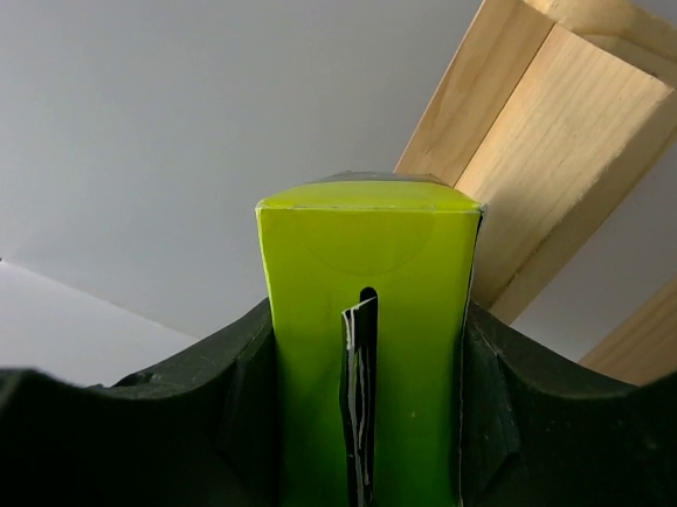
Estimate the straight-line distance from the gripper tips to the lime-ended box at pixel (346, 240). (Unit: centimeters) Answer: approximately 5.3 cm
